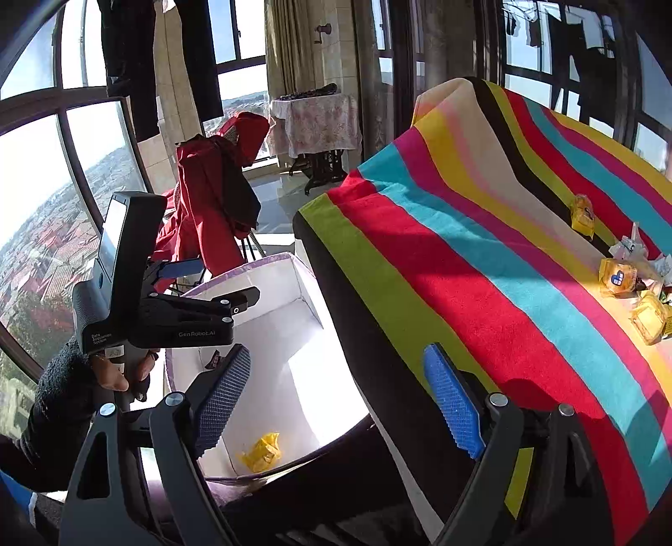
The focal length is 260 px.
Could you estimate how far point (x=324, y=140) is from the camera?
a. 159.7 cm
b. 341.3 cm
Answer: a
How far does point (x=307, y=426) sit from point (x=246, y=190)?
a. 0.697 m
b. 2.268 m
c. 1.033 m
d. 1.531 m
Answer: a
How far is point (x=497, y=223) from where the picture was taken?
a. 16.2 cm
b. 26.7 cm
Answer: b
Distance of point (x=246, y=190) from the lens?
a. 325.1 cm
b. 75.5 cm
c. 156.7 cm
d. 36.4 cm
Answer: b
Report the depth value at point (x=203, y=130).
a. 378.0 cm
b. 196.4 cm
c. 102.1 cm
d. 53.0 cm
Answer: b
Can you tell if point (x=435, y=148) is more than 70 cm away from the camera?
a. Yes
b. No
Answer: b
